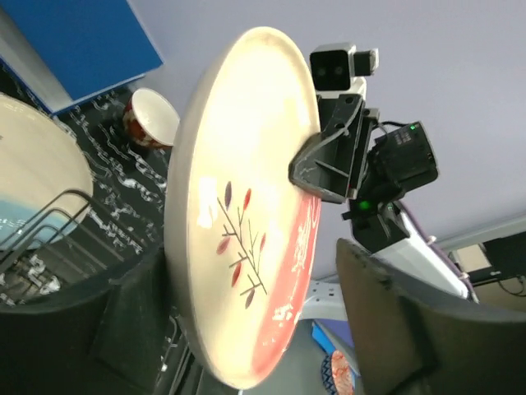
Camera view: the plate at pixel (242, 226) left or right of the gripper?
Answer:
left
Ignoring left-right and up-down, how far ahead of the fingers along the tool axis is the plate at pixel (242, 226)? (Unit: cm) Roughly is fine. Just the number.
Answer:
2
